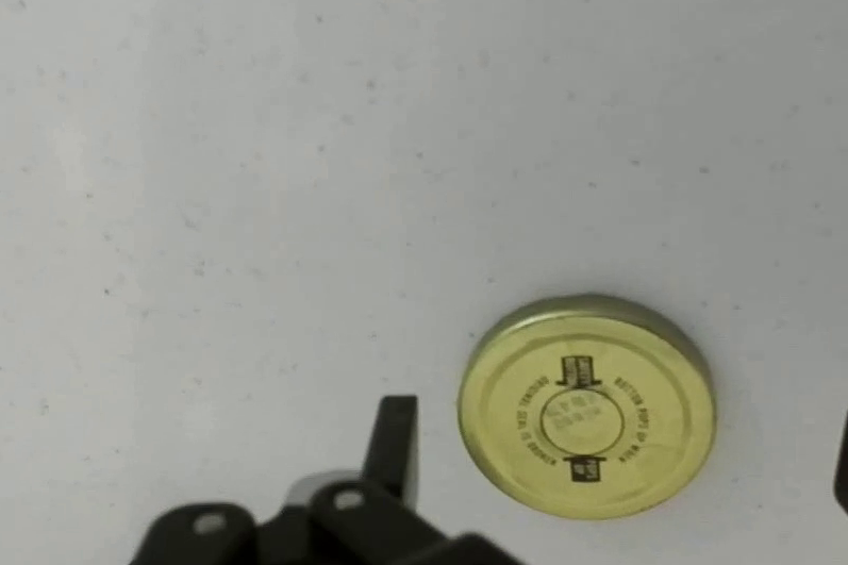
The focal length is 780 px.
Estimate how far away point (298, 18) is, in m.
0.170
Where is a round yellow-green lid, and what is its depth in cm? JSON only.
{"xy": [588, 386], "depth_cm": 19.7}
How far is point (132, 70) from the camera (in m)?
0.181
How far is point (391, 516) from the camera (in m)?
0.110
